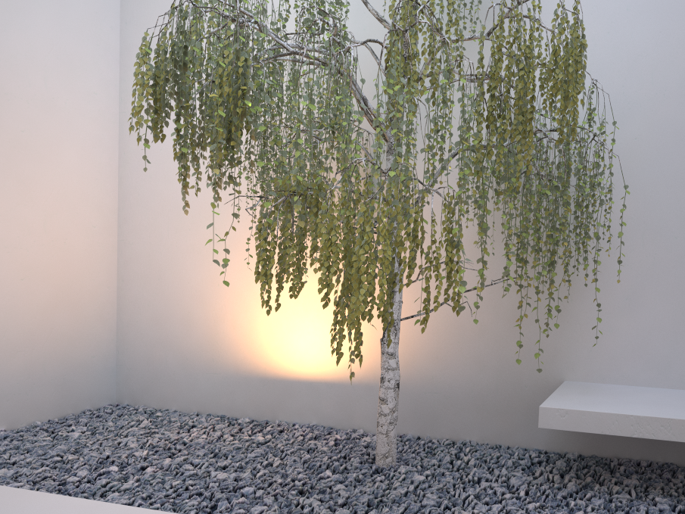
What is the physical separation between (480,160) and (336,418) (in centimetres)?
219

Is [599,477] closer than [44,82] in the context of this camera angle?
Yes

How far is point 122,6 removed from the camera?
16.3 ft

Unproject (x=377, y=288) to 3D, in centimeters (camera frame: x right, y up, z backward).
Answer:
(21, -19, -400)

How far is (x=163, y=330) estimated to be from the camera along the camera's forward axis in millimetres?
4795

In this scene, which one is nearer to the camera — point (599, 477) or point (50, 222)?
point (599, 477)

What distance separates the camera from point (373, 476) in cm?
321

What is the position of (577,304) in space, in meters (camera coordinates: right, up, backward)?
(1.29, -0.26, -3.38)

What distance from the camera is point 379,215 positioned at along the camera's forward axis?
7.52 ft

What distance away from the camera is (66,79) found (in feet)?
15.3

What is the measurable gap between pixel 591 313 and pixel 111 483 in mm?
2505

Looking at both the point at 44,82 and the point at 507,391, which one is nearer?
the point at 507,391

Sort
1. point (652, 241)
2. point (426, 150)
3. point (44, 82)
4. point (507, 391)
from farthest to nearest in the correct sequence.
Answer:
point (44, 82) → point (507, 391) → point (652, 241) → point (426, 150)

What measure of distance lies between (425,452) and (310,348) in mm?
1089

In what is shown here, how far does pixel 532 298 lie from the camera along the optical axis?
3509mm

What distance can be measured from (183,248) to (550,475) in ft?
9.61

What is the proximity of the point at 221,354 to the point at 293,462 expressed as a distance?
1.27 metres

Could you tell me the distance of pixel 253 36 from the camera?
2.63 m

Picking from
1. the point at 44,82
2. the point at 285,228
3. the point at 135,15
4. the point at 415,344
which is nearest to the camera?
the point at 285,228

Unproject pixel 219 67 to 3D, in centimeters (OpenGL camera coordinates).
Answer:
(-45, 69, -259)

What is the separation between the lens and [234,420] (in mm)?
4423

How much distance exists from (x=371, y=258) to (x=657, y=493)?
186cm

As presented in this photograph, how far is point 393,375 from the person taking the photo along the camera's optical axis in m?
3.31
